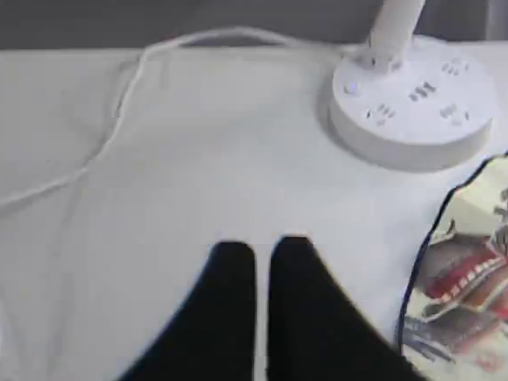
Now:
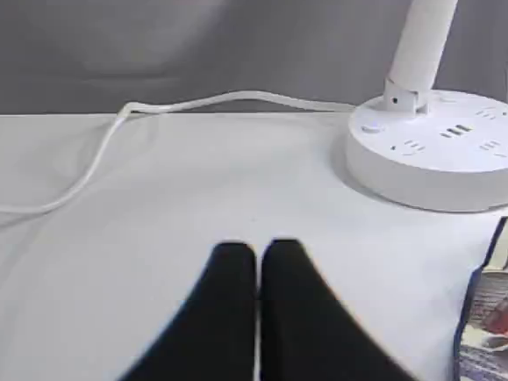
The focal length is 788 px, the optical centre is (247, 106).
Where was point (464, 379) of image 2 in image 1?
[405, 347]
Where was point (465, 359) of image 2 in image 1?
[407, 330]
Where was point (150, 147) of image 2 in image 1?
[163, 92]
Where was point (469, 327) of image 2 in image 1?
[414, 293]
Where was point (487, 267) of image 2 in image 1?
[433, 234]
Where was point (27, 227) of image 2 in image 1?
[71, 189]
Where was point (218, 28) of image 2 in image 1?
out of view
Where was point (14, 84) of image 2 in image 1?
out of view
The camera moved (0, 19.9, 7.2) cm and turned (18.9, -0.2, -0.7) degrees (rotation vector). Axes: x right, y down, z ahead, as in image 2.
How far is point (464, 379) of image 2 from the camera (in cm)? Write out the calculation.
Same point in image 1: (405, 347)
Lens distortion: small
Without the rotation = (405, 347) rotated by (-18.9, 0.2, 0.7) degrees = (432, 679)
Shift in y = 679 − 379 = 300 px
Pixels from centre = 679 − 106 = 573 px
Depth = (focal length × move down − pixels from centre × move ahead) ÷ shift = (788 × 19.9 − 573 × 7.2) ÷ 300 = (15681.2 − 4125.6) ÷ 300 = 11555.6 ÷ 300 = 38.5 cm
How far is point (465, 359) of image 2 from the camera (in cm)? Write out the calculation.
Same point in image 1: (407, 330)
Lens distortion: small
Without the rotation = (407, 330) rotated by (-18.9, 0.2, 0.7) degrees = (433, 656)
Shift in y = 656 − 359 = 297 px
Pixels from centre = 656 − 106 = 550 px
Depth = (focal length × move down − pixels from centre × move ahead) ÷ shift = (788 × 19.9 − 550 × 7.2) ÷ 297 = (15681.2 − 3960) ÷ 297 = 11721.2 ÷ 297 = 39.5 cm
